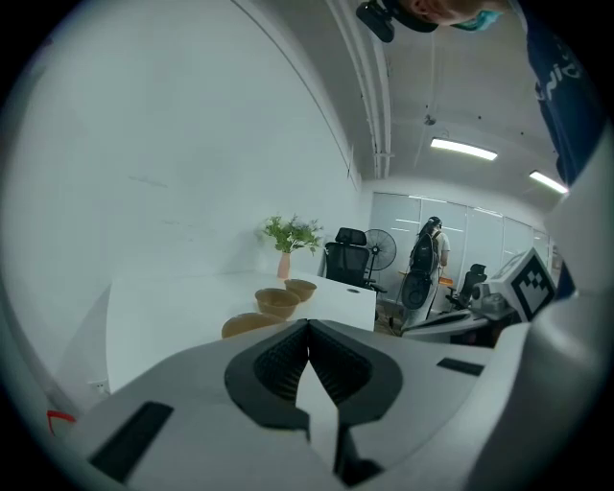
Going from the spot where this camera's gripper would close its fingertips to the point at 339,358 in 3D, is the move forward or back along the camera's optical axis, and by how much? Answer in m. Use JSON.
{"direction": "back", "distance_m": 0.042}

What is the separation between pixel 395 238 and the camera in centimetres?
301.9

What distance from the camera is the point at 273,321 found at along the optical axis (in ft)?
0.840

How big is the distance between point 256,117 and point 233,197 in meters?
0.431

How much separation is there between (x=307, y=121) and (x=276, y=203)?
0.764 meters

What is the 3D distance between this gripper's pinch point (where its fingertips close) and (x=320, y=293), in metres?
0.512

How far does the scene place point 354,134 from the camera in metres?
2.212

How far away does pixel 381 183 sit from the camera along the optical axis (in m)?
3.236

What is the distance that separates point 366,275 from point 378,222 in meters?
1.299

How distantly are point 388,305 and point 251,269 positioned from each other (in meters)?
3.049

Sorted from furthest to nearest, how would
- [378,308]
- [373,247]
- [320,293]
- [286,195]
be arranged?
[373,247], [378,308], [286,195], [320,293]

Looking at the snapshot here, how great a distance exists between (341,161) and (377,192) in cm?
202.2

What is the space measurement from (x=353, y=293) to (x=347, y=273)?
98.6cm

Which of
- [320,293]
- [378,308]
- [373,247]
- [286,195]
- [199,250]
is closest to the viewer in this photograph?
[199,250]

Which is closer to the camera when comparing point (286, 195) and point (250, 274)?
point (250, 274)

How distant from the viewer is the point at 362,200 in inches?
133.19

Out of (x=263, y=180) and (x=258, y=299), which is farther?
(x=263, y=180)

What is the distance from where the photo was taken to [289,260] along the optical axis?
734 mm

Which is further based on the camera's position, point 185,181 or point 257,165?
point 257,165

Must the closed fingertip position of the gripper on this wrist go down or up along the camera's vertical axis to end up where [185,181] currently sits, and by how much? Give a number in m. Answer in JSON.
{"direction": "up", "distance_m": 0.276}

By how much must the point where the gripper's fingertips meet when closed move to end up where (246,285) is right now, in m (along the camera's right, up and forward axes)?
(-0.244, -0.097, 0.418)

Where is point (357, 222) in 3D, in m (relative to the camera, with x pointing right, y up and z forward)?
(1.217, 0.575, 3.344)

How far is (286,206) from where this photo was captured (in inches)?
35.63

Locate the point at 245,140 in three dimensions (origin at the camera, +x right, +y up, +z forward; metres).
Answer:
(-0.280, 0.485, 0.542)

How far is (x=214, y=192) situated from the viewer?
19.25 inches

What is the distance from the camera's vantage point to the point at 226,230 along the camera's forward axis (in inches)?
22.58

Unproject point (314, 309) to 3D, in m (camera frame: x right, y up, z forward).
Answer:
(0.024, -0.203, 0.445)
